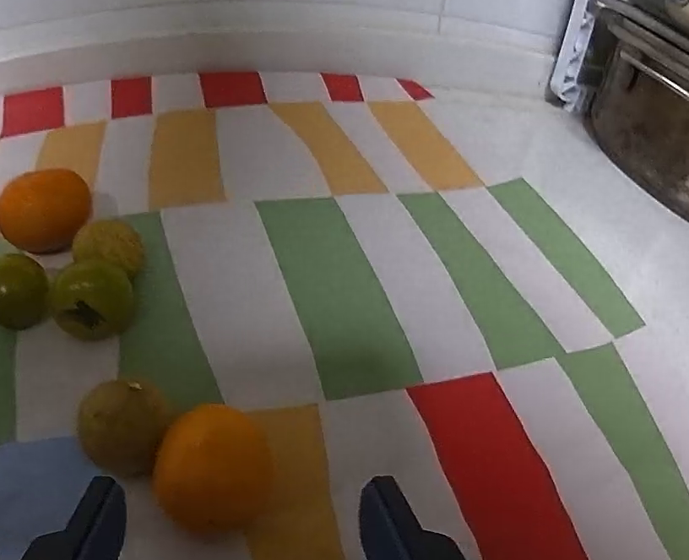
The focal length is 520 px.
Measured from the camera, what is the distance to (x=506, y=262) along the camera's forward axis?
0.243 meters

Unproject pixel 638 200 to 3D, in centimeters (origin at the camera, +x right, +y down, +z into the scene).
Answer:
(22.5, -6.5, 34.8)

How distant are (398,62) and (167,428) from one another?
34.1 centimetres

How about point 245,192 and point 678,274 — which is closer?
point 245,192

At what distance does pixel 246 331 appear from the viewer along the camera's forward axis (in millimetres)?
184

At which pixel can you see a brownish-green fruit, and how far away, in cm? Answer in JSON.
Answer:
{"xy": [122, 423], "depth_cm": 12.6}

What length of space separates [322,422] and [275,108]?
22.9 cm

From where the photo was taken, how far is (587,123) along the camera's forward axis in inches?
17.13

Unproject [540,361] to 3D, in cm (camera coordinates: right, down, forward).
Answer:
(8.1, 3.0, 20.0)

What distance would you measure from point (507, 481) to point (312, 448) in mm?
66

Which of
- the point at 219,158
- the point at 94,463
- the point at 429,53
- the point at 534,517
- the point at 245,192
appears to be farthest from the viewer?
the point at 429,53

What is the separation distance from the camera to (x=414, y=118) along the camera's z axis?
13.44 inches

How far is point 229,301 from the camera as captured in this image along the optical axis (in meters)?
0.194

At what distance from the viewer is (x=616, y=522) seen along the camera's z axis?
0.151 metres

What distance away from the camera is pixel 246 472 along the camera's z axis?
0.398 feet

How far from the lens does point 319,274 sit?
213mm

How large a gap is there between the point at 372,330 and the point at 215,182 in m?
0.115

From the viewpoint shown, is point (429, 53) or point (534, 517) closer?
point (534, 517)
